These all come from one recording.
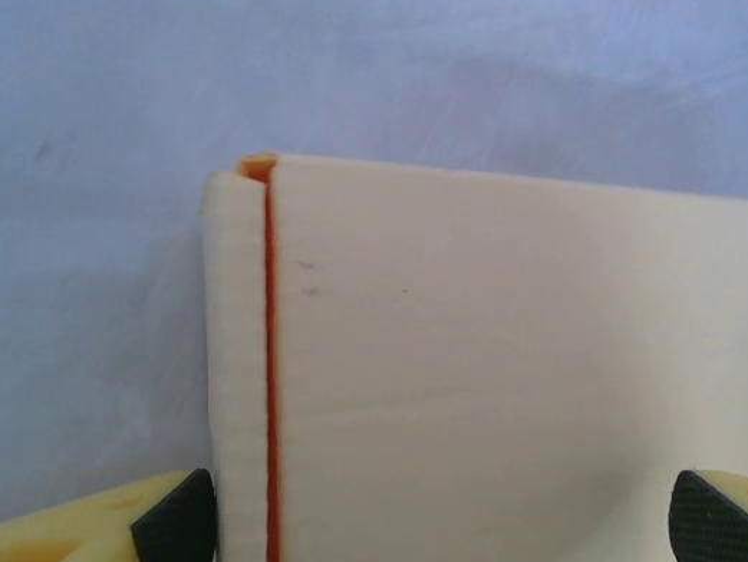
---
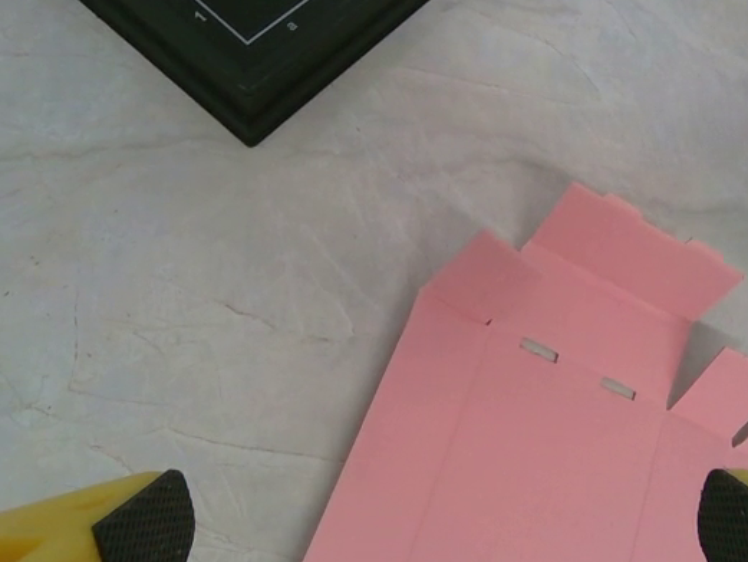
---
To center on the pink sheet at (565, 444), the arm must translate right.
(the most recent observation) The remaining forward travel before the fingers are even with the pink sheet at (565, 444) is 13.5 cm.
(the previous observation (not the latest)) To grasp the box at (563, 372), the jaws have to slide right.
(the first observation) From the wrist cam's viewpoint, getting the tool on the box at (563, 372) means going up.
